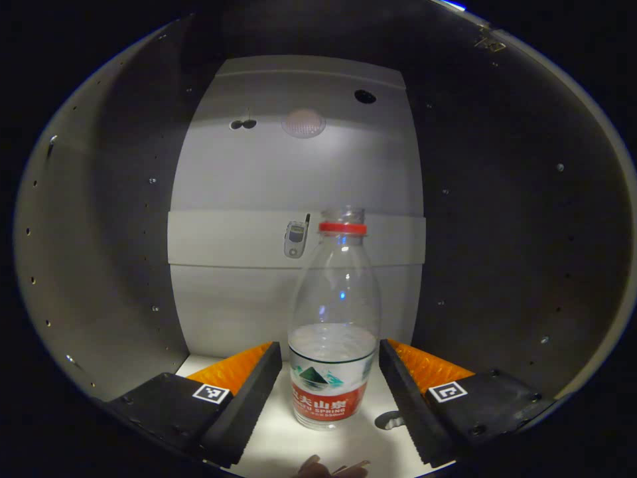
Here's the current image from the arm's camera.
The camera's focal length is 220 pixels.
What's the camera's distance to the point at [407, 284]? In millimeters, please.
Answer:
about 278 millimeters
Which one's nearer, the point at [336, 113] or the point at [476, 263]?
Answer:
the point at [476, 263]
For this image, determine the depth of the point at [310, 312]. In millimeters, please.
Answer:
about 129 millimeters
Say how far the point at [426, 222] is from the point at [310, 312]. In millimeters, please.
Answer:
about 230 millimeters
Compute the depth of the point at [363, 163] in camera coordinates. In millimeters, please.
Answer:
about 273 millimeters
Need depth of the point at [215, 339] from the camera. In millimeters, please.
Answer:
about 252 millimeters
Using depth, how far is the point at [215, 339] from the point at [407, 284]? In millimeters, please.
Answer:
about 295 millimeters
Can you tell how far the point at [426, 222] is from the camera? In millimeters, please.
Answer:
about 275 millimeters
